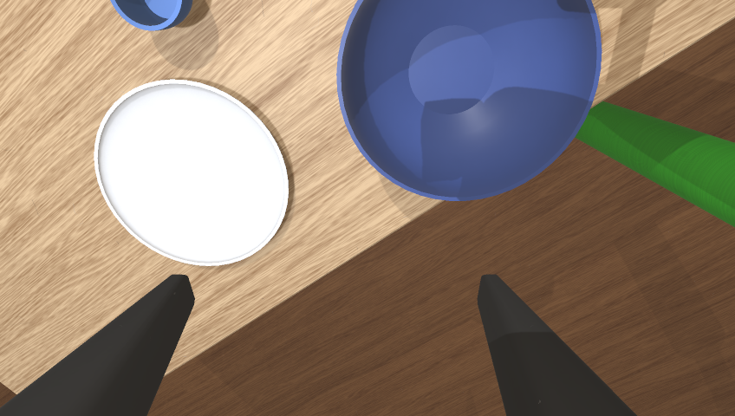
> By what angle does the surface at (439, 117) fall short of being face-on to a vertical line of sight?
30 degrees
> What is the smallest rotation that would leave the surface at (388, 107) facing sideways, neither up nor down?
50 degrees
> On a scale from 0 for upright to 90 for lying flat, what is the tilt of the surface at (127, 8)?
5 degrees
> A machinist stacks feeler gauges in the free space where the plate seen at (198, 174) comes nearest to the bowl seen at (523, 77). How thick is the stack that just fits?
8 cm
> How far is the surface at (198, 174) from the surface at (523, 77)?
28 cm
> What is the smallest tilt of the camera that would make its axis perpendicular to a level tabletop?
23 degrees
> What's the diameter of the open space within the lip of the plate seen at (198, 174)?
17 cm
